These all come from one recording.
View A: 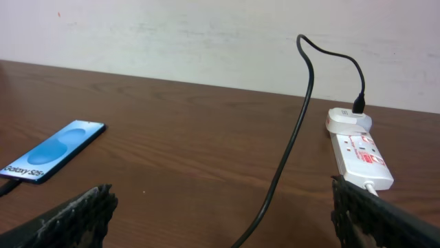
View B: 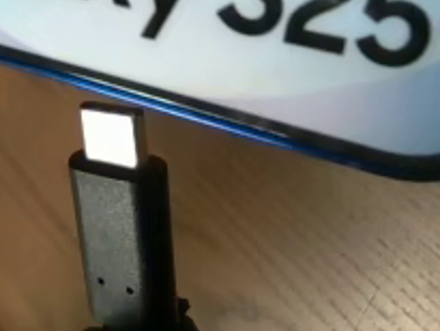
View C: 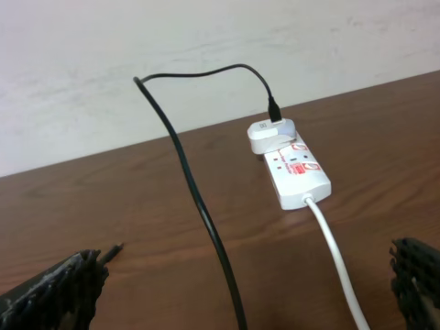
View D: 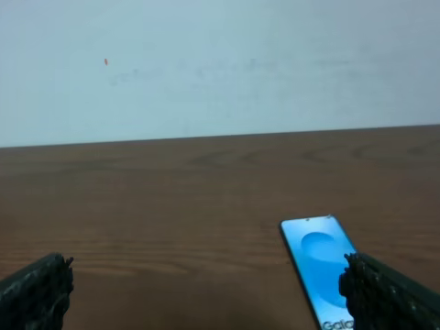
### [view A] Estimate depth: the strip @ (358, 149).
Depth: 14.0 inches.

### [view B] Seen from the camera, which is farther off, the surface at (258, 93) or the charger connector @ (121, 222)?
That would be the charger connector @ (121, 222).

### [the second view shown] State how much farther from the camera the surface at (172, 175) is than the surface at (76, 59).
It's 12.4 inches farther away.

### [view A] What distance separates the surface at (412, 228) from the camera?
It's about 2.4 inches away.

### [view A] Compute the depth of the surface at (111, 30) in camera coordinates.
It's 25.2 inches away.

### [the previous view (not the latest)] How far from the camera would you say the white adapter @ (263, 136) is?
Estimated at 16.4 inches.

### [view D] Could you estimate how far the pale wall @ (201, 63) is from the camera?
Roughly 22.2 inches.

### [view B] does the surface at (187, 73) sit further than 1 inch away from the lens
Yes.

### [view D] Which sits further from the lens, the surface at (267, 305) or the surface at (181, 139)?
The surface at (181, 139), by depth.

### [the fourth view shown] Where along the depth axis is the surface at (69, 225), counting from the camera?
I'd estimate 16.0 inches.

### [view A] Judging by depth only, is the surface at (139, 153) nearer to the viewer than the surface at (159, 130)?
Yes.

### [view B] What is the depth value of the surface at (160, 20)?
About 2.7 inches.

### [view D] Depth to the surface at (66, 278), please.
Somewhere near 3.7 inches.

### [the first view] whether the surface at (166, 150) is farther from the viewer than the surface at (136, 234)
Yes.

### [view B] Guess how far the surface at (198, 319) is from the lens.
The surface at (198, 319) sits about 15.4 inches away.

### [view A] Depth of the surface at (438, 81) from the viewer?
Depth: 19.7 inches.

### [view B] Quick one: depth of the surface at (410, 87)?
It's roughly 2.4 inches from the lens.

